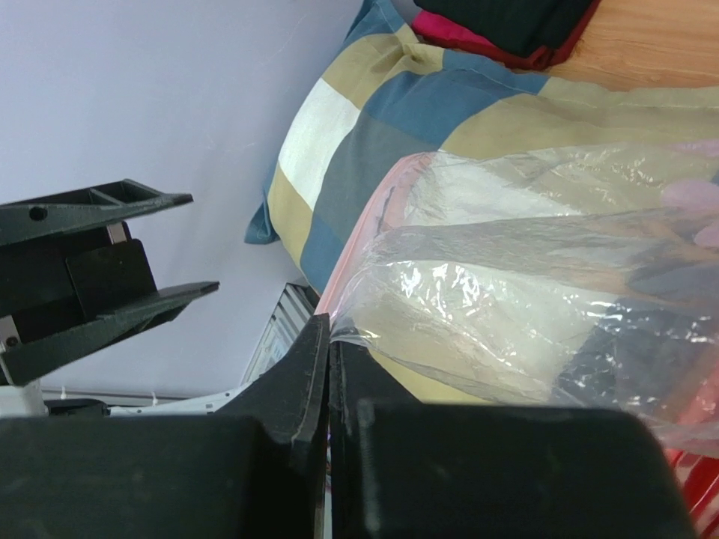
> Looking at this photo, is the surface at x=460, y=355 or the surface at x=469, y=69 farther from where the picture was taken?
The surface at x=469, y=69
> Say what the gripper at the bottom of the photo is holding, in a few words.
a clear plastic bag or sheet
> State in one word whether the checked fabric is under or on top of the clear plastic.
under
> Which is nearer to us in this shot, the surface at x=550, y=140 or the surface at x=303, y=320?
The surface at x=550, y=140
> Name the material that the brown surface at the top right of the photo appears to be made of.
wood
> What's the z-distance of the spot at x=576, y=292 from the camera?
Approx. 19.4 centimetres
